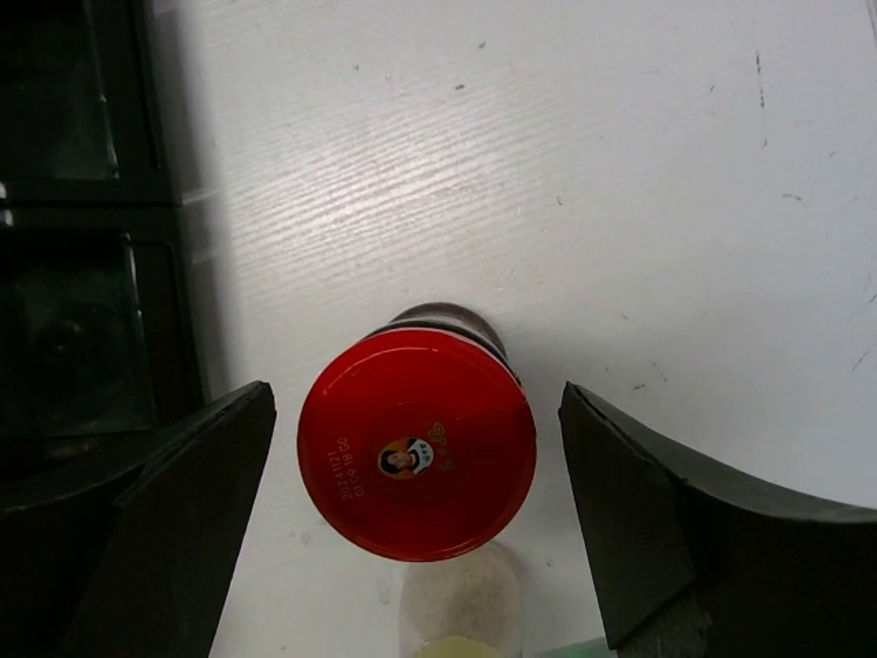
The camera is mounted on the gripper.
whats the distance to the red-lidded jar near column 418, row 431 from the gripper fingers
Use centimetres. 1.1 centimetres.
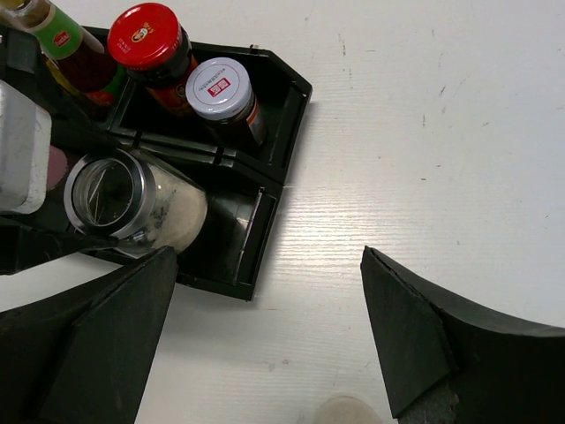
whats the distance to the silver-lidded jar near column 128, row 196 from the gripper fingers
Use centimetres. 16.8 centimetres.
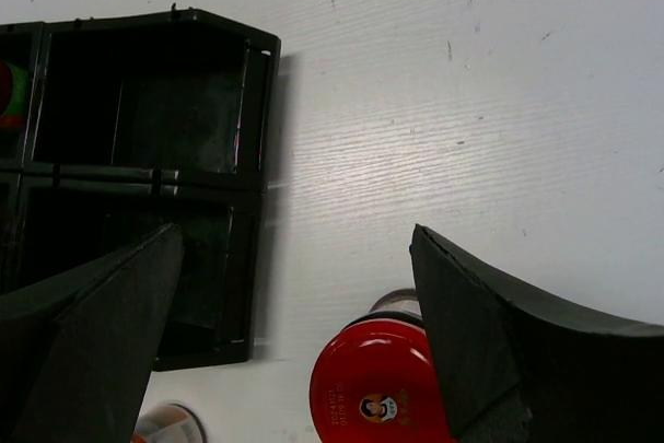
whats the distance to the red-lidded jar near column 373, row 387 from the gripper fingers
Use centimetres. 7.5 centimetres.
